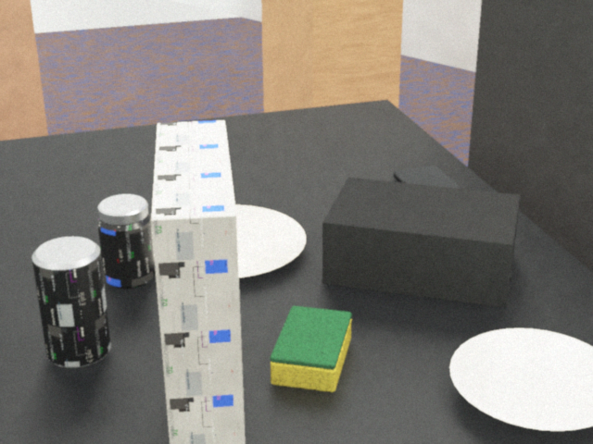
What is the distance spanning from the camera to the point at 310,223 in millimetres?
1249

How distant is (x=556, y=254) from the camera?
1167 millimetres

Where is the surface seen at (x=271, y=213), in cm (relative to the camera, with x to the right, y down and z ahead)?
(-3.3, -1.2, 124.6)

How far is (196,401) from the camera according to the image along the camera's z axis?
74.5cm

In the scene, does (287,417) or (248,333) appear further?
(248,333)

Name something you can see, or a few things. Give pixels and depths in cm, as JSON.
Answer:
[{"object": "sponge", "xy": [311, 349], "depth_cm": 92.6}, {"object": "box", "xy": [198, 283], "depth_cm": 69.7}]

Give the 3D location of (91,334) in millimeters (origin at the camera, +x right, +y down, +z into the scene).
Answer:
(-206, 113, 941)

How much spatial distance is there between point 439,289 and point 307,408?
0.251m

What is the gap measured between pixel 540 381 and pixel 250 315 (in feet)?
1.049

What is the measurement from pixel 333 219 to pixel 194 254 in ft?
1.335

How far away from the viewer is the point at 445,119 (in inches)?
153.78

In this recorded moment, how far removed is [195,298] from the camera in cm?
70.2

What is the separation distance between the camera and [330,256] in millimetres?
1086

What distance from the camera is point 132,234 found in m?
1.063

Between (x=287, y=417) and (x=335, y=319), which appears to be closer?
(x=287, y=417)

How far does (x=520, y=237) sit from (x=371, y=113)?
0.498 metres

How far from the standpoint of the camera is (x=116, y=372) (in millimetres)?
949
